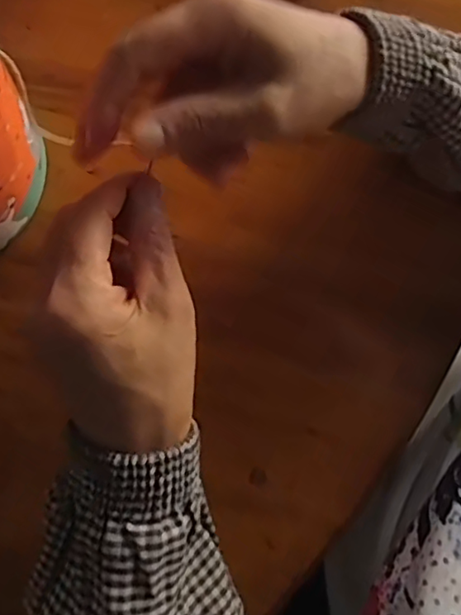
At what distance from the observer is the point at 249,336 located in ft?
1.089

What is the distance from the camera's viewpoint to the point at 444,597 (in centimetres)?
24.3

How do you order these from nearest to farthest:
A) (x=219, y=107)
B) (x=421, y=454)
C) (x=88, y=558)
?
(x=219, y=107) → (x=88, y=558) → (x=421, y=454)

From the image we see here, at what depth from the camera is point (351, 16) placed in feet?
0.739

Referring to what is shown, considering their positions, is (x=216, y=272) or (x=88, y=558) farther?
(x=216, y=272)

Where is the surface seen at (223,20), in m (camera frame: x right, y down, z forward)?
(-0.002, -0.106, 0.188)

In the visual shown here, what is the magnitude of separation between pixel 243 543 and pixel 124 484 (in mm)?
120

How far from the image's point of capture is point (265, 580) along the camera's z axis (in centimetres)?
33.2

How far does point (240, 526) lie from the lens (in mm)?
334

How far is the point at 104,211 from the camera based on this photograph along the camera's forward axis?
0.220 m

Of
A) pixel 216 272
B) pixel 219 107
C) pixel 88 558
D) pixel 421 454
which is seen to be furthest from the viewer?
pixel 421 454

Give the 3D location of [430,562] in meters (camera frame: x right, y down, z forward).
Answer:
(0.074, 0.090, 0.249)

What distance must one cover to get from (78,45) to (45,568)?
0.930ft

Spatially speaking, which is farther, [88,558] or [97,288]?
[88,558]

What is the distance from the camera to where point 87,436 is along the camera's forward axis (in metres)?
0.242

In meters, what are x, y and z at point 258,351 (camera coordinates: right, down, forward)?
(0.014, 0.021, 0.332)

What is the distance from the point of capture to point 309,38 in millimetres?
202

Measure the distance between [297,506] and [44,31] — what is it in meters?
0.321

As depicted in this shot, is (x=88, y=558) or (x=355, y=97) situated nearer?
(x=355, y=97)

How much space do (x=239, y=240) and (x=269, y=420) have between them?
0.328ft

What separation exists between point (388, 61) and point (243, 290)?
0.159m

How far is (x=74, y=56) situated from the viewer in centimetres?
33.1

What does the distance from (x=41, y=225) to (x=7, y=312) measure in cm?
5.5
